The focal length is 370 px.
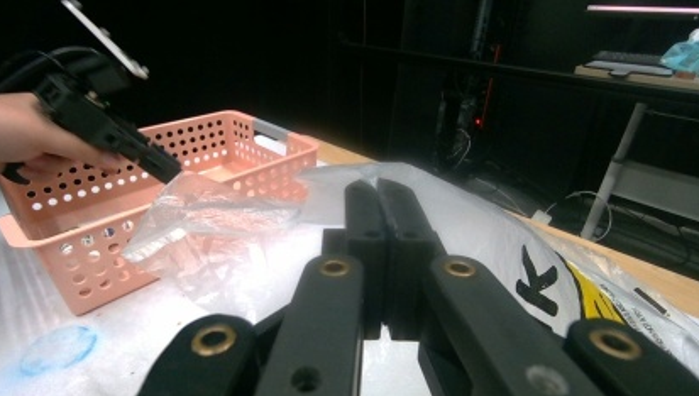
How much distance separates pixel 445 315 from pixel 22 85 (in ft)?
1.316

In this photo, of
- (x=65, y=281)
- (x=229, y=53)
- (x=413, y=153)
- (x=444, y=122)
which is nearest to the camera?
(x=65, y=281)

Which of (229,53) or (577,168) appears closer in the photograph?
(229,53)

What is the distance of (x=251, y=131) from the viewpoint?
1.724 ft

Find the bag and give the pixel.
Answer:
(242, 225)

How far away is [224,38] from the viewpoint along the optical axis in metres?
1.263

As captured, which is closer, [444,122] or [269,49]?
[269,49]

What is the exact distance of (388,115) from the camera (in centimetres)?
146.5

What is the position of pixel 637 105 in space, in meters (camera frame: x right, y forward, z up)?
(1.006, 1.286, 0.323)

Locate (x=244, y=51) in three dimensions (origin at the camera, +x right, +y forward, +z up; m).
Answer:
(-0.385, 1.344, 0.537)

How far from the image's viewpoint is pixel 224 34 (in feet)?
4.126

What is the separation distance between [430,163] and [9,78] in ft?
5.416

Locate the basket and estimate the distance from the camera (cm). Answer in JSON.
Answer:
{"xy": [97, 232], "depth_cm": 28.6}

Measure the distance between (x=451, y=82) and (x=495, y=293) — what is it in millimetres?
2018

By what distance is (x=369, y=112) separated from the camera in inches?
59.98

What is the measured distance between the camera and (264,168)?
1.258ft

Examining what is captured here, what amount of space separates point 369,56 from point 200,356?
4.478 feet

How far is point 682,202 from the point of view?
1303 millimetres

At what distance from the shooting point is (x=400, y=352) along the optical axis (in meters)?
0.276
